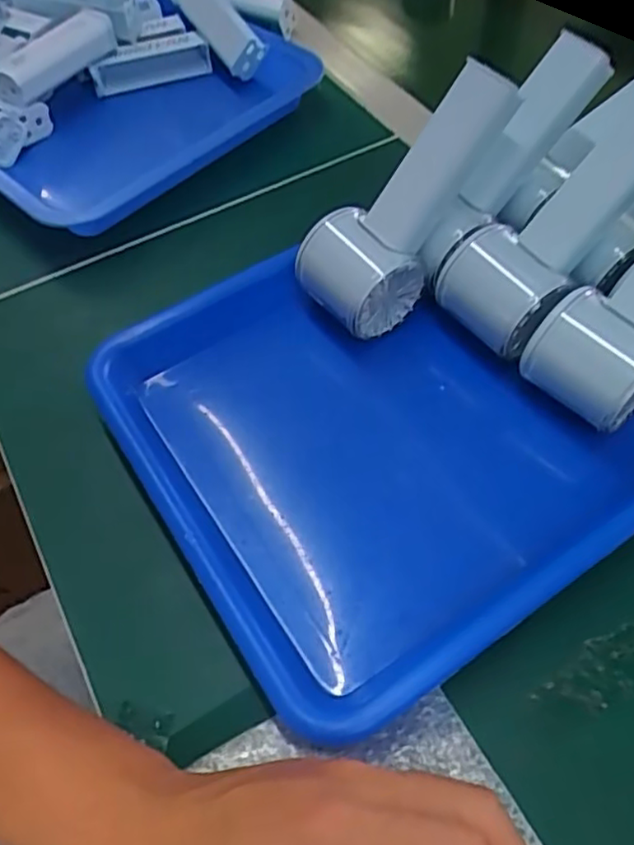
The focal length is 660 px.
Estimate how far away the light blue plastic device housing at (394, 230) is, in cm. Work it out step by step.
Edges: (516, 86), (315, 301)
Physical size ≈ 16.6 cm
Size in pixels = √((516 − 315)² + (301 − 86)²) = 294 px
Depth = focal length × physical size ÷ size in pixels = 660 × 16.6 ÷ 294 = 37.3 cm
